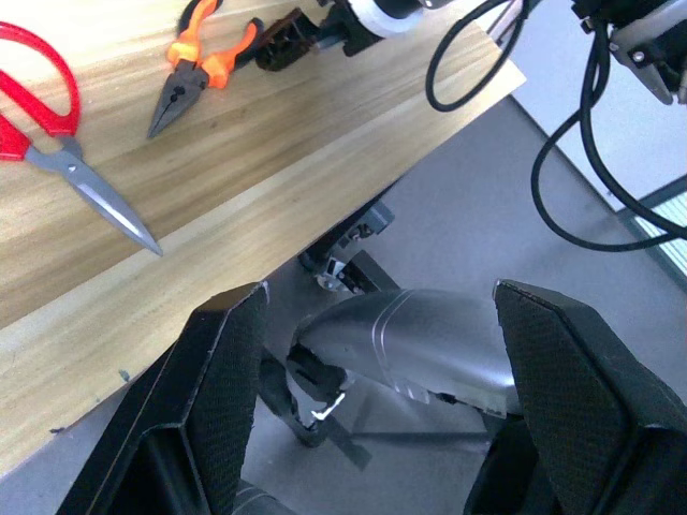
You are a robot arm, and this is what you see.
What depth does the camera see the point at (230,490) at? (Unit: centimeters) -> Maybe 7.6 cm.
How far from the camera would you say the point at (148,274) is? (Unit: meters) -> Estimated at 0.240 m.
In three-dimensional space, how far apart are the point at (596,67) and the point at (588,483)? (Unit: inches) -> It comes to 10.3 in.
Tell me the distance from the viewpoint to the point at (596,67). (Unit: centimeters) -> About 25.1 cm.
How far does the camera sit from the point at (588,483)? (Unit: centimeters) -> Roughly 6.9 cm.
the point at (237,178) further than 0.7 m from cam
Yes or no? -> No.
